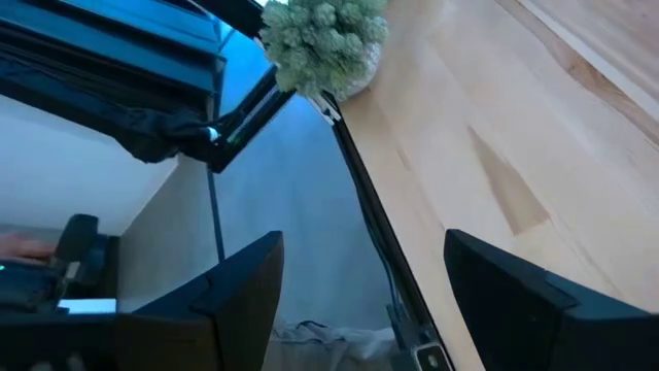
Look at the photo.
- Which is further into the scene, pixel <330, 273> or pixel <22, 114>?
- Pixel <22, 114>.
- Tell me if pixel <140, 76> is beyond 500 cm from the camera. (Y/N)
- N.
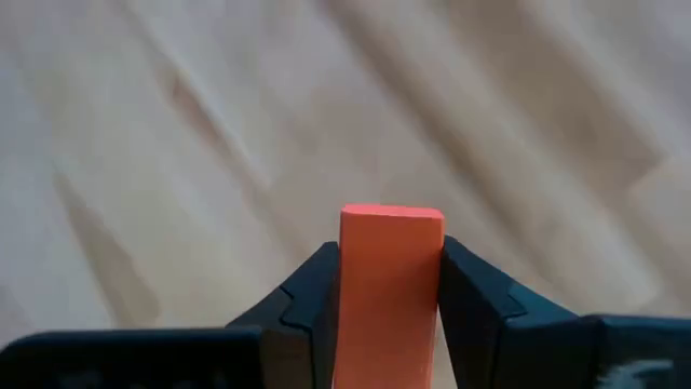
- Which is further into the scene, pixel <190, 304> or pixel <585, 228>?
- Pixel <190, 304>.
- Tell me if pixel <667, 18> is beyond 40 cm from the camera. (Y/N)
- N.
